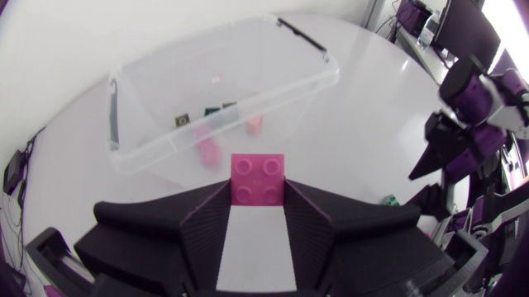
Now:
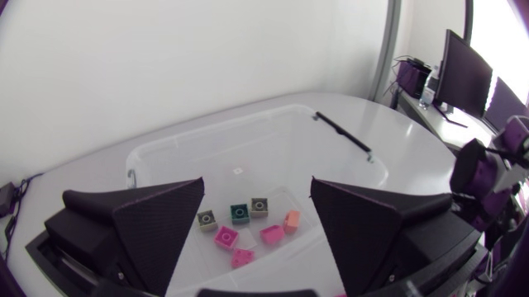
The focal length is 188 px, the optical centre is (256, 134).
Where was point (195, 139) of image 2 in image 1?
[166, 46]
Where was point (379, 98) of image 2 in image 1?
[373, 27]
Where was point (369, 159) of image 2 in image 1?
[323, 57]
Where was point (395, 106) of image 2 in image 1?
[393, 41]
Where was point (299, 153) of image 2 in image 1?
[267, 57]
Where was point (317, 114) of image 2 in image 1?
[280, 20]
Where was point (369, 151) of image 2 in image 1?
[323, 50]
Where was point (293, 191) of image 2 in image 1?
[266, 97]
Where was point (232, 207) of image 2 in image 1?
[206, 109]
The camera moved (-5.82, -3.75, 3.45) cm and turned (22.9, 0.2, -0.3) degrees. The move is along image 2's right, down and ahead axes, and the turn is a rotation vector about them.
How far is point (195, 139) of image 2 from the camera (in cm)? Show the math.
In image 1: (166, 46)
Lens distortion: too large to triangulate
Depth by eye ~ 24.1 cm
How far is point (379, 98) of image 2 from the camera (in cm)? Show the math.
In image 1: (373, 27)
Lens distortion: too large to triangulate
Depth by eye ~ 76.7 cm
